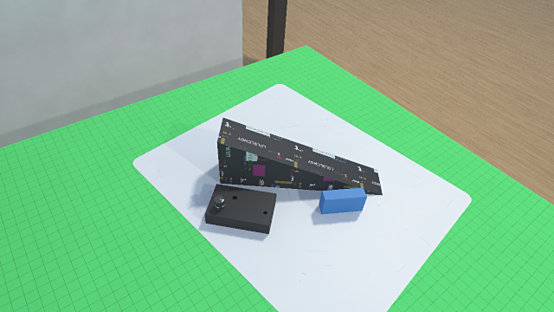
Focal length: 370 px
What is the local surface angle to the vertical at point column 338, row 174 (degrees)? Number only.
71
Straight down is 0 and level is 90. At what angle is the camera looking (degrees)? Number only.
46
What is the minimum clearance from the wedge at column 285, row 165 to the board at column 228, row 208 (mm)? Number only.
14
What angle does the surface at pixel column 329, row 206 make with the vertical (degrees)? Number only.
0
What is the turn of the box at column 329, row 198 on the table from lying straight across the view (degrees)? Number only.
8
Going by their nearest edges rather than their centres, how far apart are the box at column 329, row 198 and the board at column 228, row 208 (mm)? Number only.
51
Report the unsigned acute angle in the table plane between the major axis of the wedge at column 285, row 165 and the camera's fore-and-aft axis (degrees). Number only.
90
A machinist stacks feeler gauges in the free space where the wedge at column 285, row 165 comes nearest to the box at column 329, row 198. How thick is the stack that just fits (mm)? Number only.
13
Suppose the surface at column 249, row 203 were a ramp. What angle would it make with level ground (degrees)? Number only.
0
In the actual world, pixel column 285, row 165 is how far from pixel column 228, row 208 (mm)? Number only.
82
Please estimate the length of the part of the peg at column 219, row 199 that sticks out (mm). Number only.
12
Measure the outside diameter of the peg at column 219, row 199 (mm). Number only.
11
